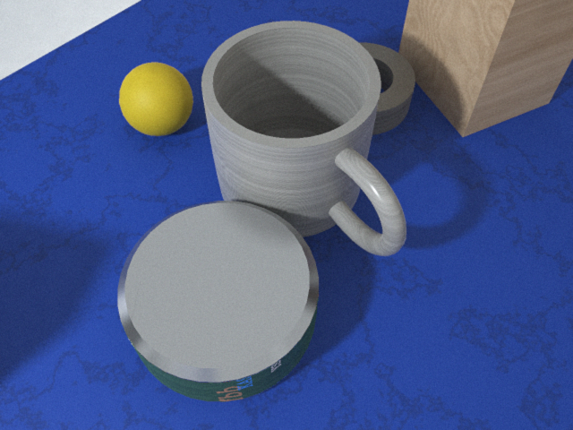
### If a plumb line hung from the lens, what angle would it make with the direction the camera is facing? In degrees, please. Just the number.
34

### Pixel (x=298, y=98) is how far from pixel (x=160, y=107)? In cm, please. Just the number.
7.3

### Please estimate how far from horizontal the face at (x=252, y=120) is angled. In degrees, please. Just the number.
88

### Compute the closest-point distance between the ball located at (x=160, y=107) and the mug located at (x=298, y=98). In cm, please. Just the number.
2.5

